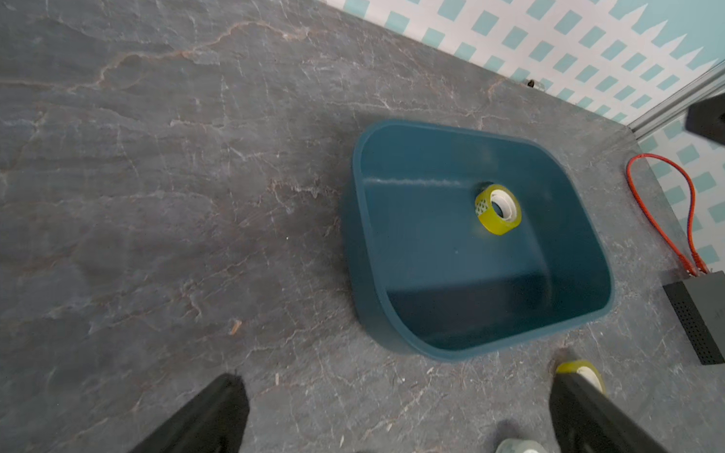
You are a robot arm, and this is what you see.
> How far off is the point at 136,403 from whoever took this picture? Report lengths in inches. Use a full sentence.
The distance between the lens and the point at 136,403 is 7.2 in.
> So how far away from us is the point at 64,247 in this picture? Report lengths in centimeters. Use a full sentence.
Seen from the camera, the point at 64,247 lies at a depth of 19.8 cm.
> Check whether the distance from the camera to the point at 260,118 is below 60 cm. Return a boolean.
true
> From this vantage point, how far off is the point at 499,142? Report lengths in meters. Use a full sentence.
The estimated depth of the point at 499,142 from the camera is 0.294 m.
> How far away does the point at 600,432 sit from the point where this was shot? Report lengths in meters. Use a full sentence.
From the viewpoint of this photo, the point at 600,432 is 0.071 m away.
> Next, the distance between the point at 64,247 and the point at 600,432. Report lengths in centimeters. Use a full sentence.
In the real scene, the point at 64,247 and the point at 600,432 are separated by 25.4 cm, point to point.
